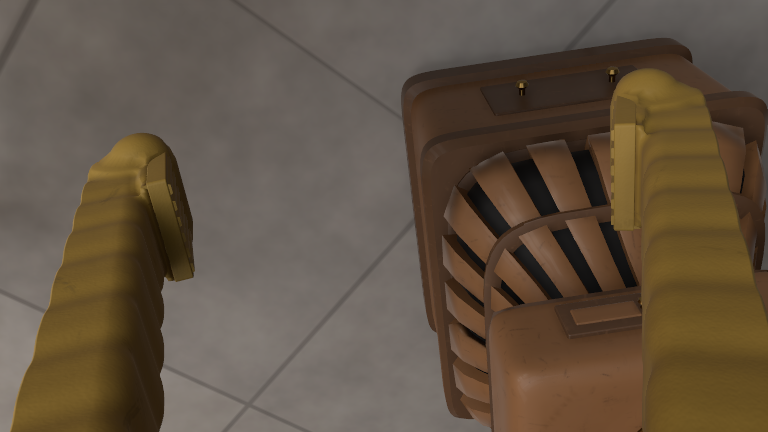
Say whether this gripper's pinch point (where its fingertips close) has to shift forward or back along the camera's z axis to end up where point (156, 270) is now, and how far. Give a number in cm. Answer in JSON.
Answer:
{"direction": "back", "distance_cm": 4.4}

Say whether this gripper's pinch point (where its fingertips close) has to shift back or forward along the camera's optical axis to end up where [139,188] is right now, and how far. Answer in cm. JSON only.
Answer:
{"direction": "back", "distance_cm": 3.3}

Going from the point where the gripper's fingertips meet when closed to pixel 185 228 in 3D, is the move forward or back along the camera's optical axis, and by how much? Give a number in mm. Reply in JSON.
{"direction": "back", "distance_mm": 21}

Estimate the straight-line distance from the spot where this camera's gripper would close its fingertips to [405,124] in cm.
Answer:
100.5

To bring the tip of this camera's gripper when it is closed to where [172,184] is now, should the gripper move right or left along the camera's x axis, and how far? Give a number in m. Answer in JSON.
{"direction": "left", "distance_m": 0.065}

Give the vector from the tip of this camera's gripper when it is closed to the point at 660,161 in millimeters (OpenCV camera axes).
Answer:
(63, 6, -69)

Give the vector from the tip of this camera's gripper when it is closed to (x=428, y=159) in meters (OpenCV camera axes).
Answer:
(0.061, -0.062, 0.758)

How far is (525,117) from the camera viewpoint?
103.7 cm

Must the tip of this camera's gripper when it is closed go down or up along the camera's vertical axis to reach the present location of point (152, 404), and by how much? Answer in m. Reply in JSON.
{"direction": "down", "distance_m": 0.056}

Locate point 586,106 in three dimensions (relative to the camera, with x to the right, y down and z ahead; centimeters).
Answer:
(30.7, -16.6, 104.4)

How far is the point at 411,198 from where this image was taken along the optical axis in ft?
4.62

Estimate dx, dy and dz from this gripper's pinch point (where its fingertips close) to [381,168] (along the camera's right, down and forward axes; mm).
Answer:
(-8, -75, 1133)

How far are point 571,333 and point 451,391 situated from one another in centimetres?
51.3

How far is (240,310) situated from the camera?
1518 mm

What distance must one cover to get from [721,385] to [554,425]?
700 mm

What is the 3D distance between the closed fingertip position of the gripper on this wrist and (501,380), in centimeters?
58.4

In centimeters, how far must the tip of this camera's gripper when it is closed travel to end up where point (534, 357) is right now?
55.6

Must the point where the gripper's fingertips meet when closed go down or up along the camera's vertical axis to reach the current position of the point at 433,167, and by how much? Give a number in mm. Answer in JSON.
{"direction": "up", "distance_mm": 50}

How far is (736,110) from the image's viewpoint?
3.225 ft

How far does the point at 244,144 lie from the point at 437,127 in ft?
1.43
